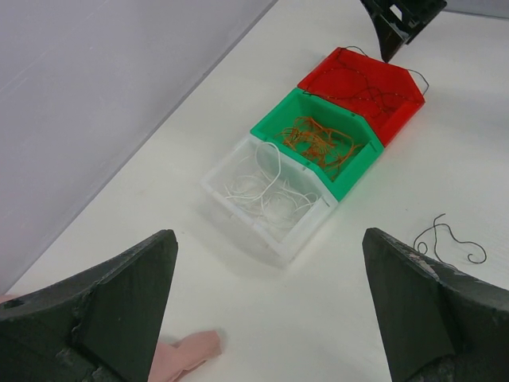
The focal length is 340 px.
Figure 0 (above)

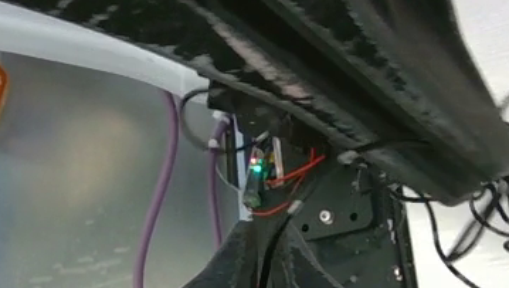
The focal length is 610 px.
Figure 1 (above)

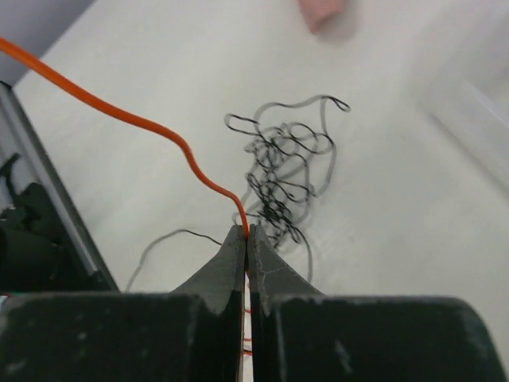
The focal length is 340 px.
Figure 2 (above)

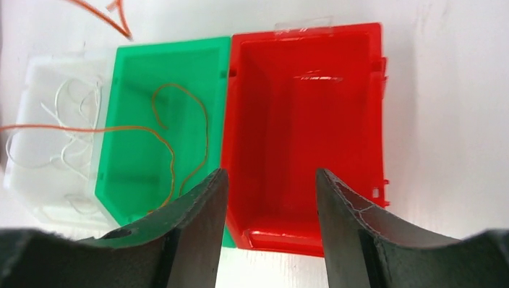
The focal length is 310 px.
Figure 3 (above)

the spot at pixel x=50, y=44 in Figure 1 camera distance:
33.3 cm
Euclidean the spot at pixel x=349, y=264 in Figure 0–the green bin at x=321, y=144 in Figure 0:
21.6 cm
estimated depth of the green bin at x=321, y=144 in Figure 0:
59.3 cm
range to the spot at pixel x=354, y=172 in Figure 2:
27.1 cm
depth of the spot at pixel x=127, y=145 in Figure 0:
74.0 cm
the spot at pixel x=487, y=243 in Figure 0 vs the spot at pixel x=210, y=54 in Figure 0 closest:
the spot at pixel x=487, y=243 in Figure 0
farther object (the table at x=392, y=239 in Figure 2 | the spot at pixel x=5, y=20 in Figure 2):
the spot at pixel x=5, y=20 in Figure 2
